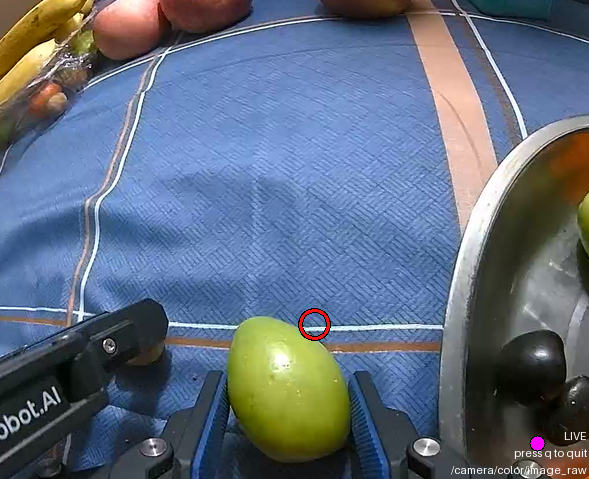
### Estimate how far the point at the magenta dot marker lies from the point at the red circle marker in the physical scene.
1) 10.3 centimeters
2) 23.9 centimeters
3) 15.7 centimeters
1

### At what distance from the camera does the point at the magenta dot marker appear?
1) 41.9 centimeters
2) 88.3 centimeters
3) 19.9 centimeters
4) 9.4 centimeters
4

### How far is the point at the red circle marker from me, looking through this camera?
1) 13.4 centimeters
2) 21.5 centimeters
1

